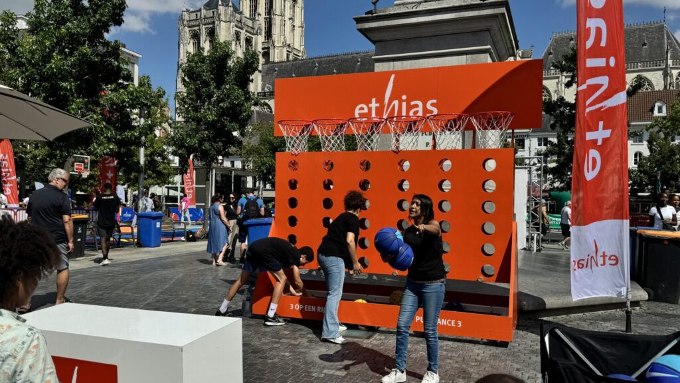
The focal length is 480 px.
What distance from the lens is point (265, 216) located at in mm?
14242

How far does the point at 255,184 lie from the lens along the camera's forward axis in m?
61.8

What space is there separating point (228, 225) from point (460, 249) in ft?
24.8

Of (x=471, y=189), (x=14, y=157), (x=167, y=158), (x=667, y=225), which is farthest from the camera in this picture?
(x=167, y=158)

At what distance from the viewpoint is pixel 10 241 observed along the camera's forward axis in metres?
1.90

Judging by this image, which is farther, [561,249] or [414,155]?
[561,249]

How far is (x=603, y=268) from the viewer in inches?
217

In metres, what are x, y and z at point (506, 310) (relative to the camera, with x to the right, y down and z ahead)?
(2.31, 1.65, 6.73)

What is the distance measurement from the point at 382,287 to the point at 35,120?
5515mm

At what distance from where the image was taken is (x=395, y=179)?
265 inches

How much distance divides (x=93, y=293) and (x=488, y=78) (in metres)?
7.43

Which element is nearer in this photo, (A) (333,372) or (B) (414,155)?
(A) (333,372)

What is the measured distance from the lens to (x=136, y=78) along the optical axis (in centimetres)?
5897

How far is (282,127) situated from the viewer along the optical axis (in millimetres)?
7512

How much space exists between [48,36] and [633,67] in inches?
3055

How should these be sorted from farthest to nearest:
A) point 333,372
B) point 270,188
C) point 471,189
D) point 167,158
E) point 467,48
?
1. point 270,188
2. point 167,158
3. point 467,48
4. point 471,189
5. point 333,372

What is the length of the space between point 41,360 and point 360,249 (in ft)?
17.8

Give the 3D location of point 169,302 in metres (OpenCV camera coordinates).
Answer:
(-2.81, 1.82, 7.98)

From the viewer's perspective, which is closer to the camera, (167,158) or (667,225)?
(667,225)

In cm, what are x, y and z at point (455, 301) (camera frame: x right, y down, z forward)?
(171, 162, 715)

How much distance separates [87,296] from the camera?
27.3 ft

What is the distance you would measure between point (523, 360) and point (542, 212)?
13543 millimetres

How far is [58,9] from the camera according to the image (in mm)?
15547
